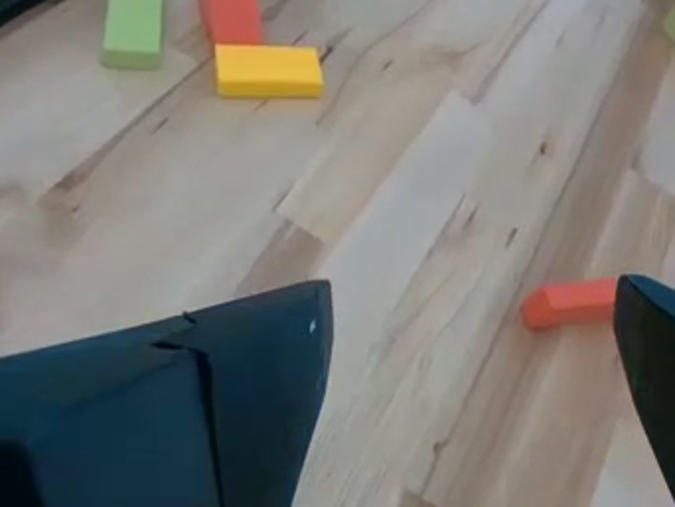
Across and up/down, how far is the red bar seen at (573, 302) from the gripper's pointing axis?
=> Go 7.2 cm right and 11.2 cm down.
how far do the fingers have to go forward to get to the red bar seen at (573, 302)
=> Close to 20.2 cm.
